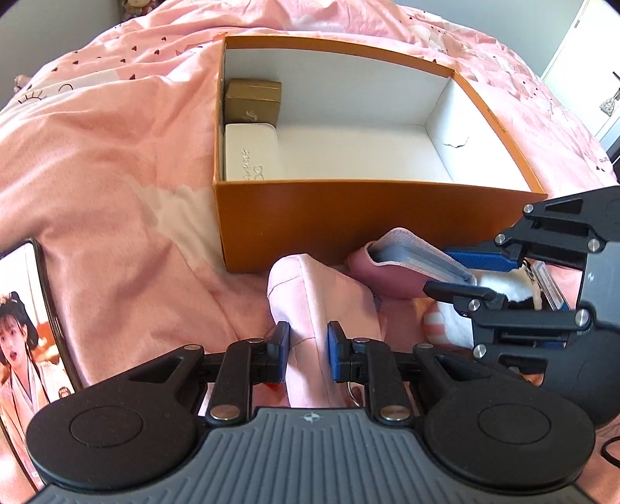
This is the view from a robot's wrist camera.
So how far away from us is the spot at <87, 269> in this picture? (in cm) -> About 12.7 cm
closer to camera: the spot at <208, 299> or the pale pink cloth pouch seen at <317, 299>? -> The pale pink cloth pouch seen at <317, 299>
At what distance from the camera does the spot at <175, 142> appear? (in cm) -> About 28.0 cm
